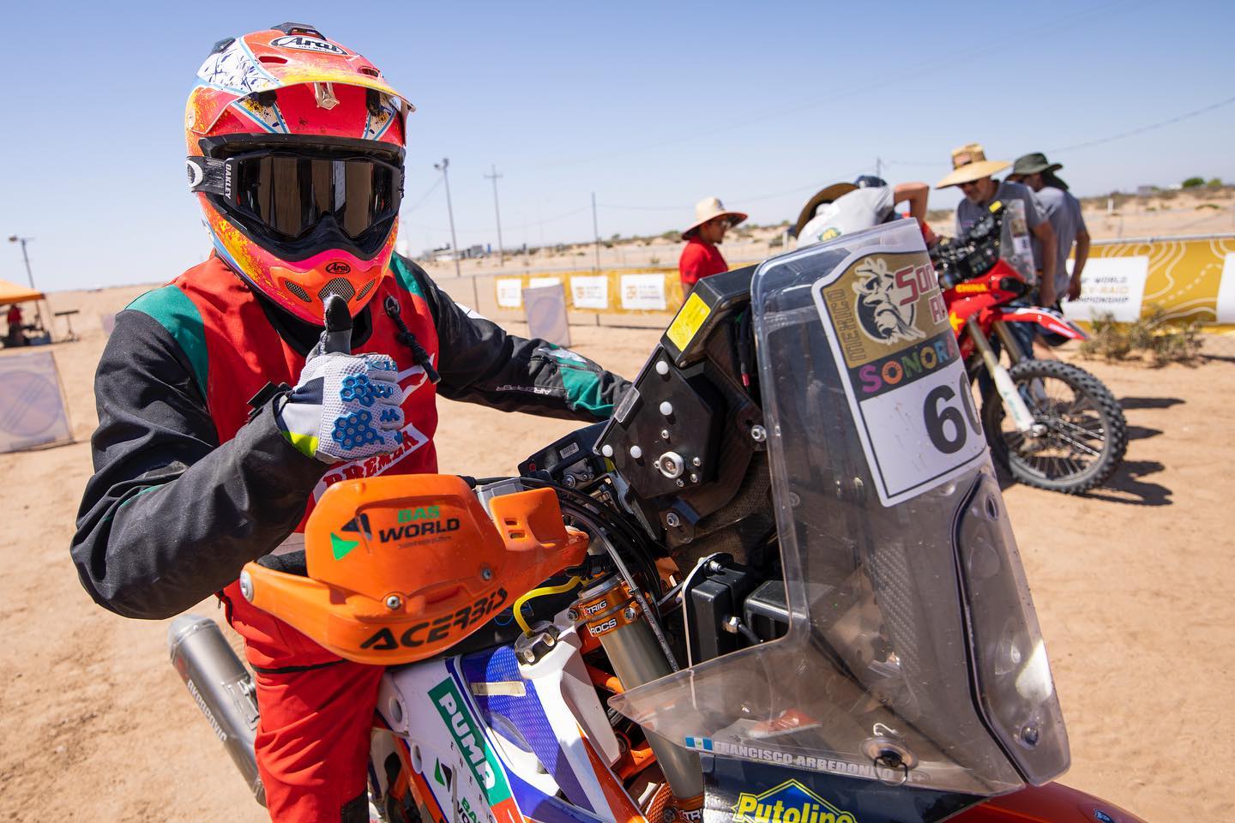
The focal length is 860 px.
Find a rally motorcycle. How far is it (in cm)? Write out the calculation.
Location: (1030, 391)
Opposite edges: (971, 231), (1082, 490)
Size in pixels = sqrt((1082 - 971)**2 + (490 - 231)**2) = 282 px
Real size ~ 118.3 cm
Depth = focal length * real size / size in pixels = 860 * 118.3 / 282 = 360.8 cm
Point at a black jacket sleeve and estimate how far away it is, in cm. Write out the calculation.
Location: (177, 483)
Opposite edges: (147, 316), (191, 604)
Size in pixels = sqrt((191 - 147)**2 + (604 - 316)**2) = 291 px
Real size ~ 30.1 cm
Depth = focal length * real size / size in pixels = 860 * 30.1 / 291 = 89.0 cm
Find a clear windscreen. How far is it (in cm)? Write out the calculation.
Location: (878, 547)
Opposite edges: (853, 236), (893, 778)
Size in pixels = sqrt((893 - 853)**2 + (778 - 236)**2) = 543 px
Real size ~ 53.3 cm
Depth = focal length * real size / size in pixels = 860 * 53.3 / 543 = 84.4 cm
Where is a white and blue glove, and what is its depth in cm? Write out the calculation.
Location: (342, 399)
Opposite edges: (341, 460), (342, 301)
Size in pixels = sqrt((342 - 341)**2 + (460 - 301)**2) = 159 px
Real size ~ 15.4 cm
Depth = focal length * real size / size in pixels = 860 * 15.4 / 159 = 83.3 cm
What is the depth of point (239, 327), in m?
1.181
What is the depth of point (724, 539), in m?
1.004
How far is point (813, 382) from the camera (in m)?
0.838
